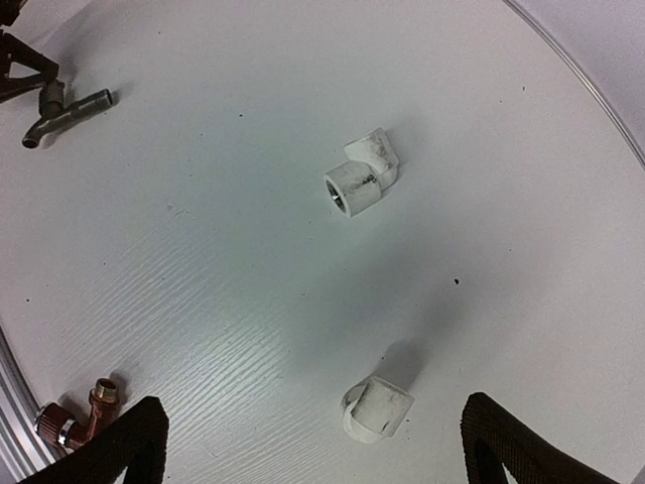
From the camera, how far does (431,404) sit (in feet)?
0.82

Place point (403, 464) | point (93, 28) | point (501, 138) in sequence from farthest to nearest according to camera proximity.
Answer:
1. point (93, 28)
2. point (501, 138)
3. point (403, 464)

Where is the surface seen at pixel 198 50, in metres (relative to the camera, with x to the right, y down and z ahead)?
(-0.119, -0.195, 0.303)

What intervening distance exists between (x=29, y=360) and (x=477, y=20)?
0.60 metres

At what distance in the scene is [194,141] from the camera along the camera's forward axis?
0.940 ft

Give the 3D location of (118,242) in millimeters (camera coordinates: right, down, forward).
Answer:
(-173, 0, 272)

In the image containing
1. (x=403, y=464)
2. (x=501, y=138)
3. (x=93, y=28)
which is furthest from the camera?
(x=93, y=28)

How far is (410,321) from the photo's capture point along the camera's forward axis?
0.859 ft

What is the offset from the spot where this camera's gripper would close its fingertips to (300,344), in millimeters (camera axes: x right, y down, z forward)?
(-13, 27, 166)

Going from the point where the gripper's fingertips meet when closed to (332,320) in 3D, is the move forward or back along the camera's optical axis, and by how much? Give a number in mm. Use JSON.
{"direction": "forward", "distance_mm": 168}

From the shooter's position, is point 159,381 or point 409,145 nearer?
point 159,381

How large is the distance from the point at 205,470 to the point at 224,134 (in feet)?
0.95

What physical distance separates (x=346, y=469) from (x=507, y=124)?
34.4cm

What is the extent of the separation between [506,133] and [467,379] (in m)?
0.23

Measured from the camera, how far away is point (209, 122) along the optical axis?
28.9 cm

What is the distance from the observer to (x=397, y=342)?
0.26 m

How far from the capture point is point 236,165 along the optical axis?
0.926 ft

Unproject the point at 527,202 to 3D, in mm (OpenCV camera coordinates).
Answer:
(195, -37, 277)

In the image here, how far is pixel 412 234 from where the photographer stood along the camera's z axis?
27.3cm

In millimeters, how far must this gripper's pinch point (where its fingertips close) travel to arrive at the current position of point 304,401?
174

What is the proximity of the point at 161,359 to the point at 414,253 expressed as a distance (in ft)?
0.73

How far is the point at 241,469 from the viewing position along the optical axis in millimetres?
242

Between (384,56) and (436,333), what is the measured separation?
0.26m

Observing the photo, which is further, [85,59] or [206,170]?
[85,59]

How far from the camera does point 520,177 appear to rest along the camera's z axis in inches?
11.06

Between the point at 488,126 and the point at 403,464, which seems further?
the point at 488,126

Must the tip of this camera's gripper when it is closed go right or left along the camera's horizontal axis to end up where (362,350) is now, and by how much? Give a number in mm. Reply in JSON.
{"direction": "right", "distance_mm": 34}
